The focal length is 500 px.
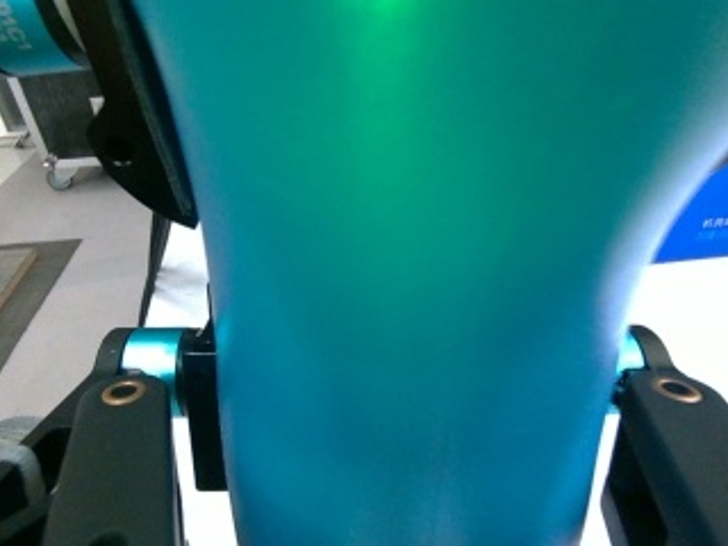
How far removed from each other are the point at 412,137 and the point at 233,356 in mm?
38

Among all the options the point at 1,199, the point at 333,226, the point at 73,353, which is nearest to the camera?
the point at 333,226

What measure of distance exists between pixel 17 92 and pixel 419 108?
2.06 meters

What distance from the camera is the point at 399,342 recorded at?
0.179 ft

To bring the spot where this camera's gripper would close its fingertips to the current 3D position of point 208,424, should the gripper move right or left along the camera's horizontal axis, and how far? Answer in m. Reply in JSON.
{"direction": "left", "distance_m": 0.026}

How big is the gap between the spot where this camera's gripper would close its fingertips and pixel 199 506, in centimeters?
13.6

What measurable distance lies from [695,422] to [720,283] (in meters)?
0.29

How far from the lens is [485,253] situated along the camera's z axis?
0.05m

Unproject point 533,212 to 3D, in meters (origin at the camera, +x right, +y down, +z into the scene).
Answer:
(0.016, -0.006, 0.049)

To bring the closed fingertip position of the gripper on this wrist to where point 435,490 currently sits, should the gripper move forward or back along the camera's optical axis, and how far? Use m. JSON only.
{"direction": "back", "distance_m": 0.049}

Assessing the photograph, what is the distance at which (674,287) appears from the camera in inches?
11.87

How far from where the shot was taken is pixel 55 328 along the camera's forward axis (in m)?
1.23

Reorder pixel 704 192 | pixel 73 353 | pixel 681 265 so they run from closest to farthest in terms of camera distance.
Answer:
pixel 704 192 < pixel 681 265 < pixel 73 353

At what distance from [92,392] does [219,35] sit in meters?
0.05

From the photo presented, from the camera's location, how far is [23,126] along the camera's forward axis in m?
2.25

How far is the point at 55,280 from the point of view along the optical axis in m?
1.39

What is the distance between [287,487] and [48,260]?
67.82 inches

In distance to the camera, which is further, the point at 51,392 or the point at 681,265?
the point at 51,392

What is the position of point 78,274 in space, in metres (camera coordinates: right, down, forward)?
(-0.865, 0.004, 1.417)

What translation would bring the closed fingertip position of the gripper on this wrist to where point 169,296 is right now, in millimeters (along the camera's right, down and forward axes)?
(-120, 9, 187)

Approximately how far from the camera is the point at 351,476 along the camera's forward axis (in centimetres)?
6.4

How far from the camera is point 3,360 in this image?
1.14m

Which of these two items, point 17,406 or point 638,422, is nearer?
point 638,422

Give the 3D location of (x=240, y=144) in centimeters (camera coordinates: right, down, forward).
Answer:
(-1.2, -1.3, 4.8)

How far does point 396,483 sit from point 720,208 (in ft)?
1.03

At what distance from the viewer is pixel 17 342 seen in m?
1.19

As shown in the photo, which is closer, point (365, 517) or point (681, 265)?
point (365, 517)
